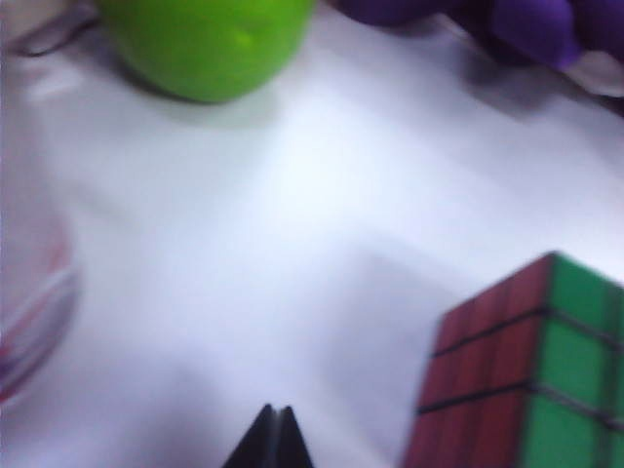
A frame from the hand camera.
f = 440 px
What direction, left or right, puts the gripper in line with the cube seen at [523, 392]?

Relative to my fingers, the cube seen at [523, 392] is on my right.

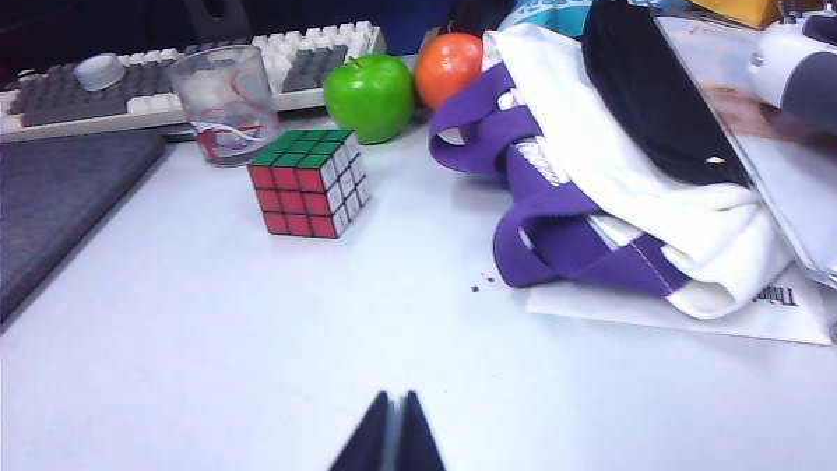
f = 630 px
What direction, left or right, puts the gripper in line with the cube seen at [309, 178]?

Relative to my fingers, the cube seen at [309, 178] is on my left.

